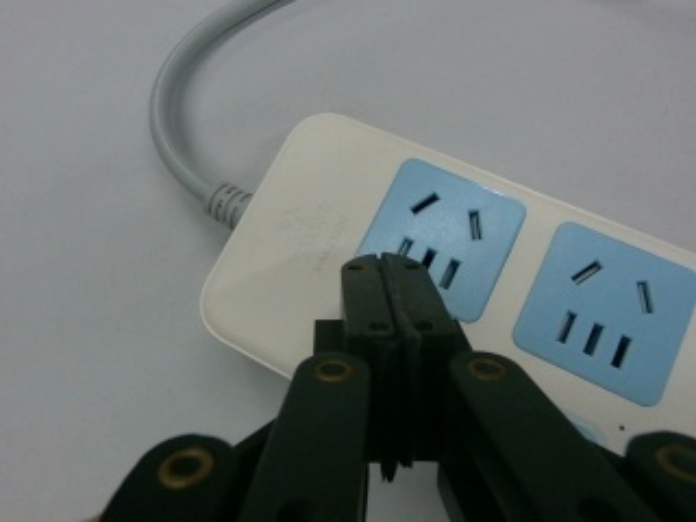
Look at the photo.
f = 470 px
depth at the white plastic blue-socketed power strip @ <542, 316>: 112 mm
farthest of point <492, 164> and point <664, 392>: point <492, 164>
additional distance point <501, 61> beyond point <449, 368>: 93 mm
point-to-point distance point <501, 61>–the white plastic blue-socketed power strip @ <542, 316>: 99 mm
